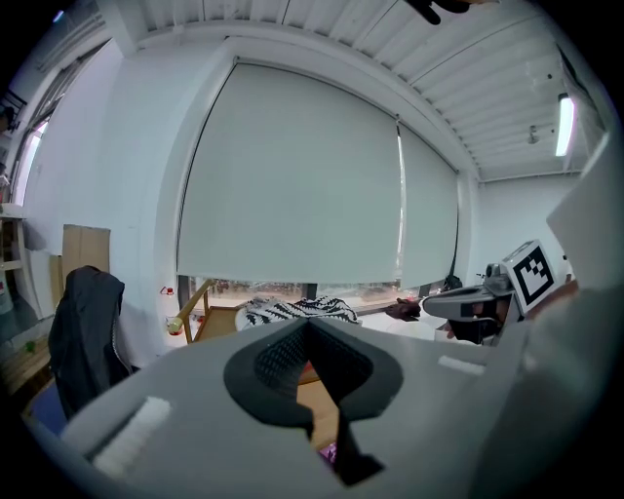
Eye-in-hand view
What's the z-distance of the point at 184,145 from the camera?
roughly 587 mm
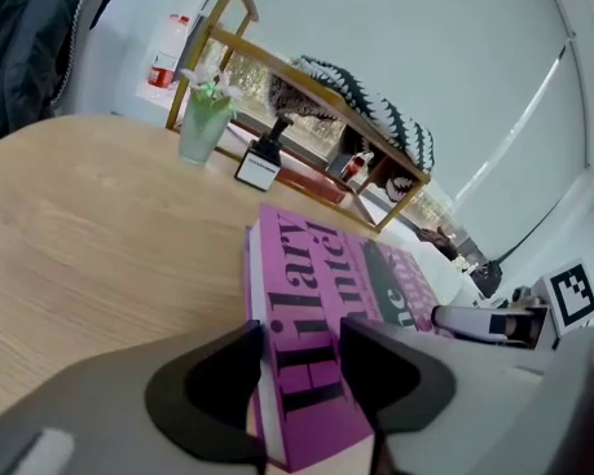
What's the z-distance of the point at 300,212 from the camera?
roughly 387 mm
